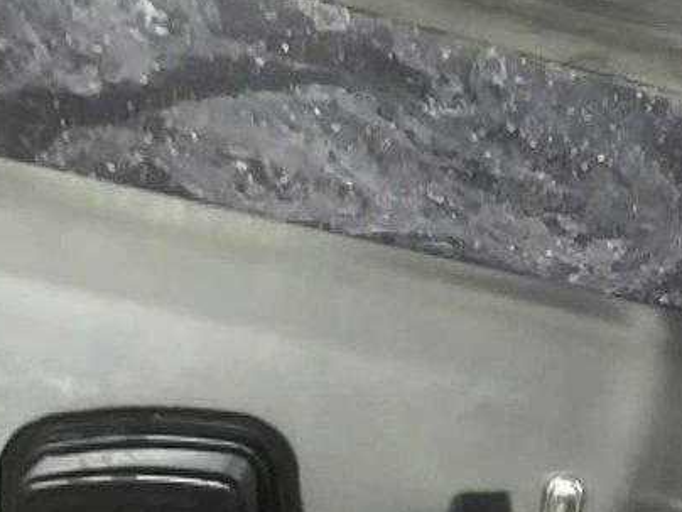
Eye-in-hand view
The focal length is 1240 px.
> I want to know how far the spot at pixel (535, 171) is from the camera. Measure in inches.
20.2 inches
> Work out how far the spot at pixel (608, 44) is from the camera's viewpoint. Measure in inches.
53.2 inches
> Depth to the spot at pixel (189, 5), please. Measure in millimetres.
521 millimetres
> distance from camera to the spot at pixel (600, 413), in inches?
25.3 inches
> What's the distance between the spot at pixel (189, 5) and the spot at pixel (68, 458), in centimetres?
23.0 centimetres
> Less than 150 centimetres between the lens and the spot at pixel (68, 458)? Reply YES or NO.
YES
